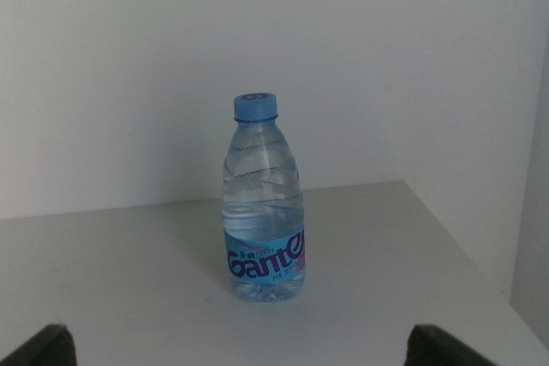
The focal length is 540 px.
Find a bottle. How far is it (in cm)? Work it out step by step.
Location: (262, 187)
Opposite edges: (259, 94), (266, 301)
Span in the image = sqrt((266 - 259)**2 + (301 - 94)**2) = 207 px
Real span ~ 16.3 cm
Distance = focal length * real span / span in the image = 540 * 16.3 / 207 = 42.5 cm
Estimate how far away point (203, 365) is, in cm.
38.0
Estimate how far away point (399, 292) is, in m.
0.438
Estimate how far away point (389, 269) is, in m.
0.471
